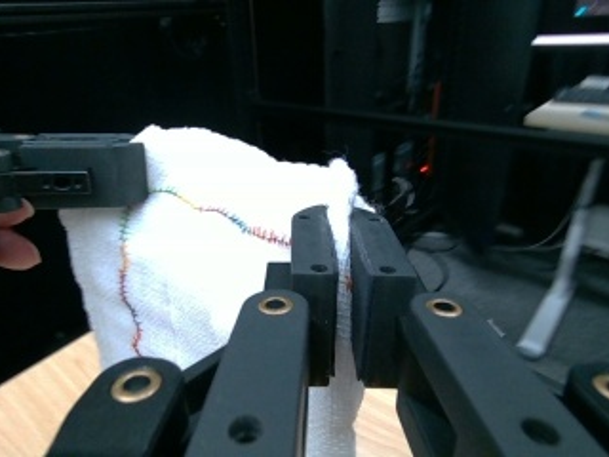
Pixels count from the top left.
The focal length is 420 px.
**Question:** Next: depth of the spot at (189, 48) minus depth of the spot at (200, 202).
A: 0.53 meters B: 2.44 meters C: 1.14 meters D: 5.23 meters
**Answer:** C

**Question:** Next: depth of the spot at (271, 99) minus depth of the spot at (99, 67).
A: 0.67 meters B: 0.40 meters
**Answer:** B

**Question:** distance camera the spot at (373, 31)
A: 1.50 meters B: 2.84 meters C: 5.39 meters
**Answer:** A

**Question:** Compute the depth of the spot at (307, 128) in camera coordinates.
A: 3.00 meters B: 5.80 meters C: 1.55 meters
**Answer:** C

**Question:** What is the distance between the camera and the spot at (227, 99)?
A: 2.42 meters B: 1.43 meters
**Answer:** B

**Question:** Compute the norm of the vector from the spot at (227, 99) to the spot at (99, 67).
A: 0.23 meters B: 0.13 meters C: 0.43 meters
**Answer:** C

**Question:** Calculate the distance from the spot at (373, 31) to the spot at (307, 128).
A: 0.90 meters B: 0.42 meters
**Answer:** B

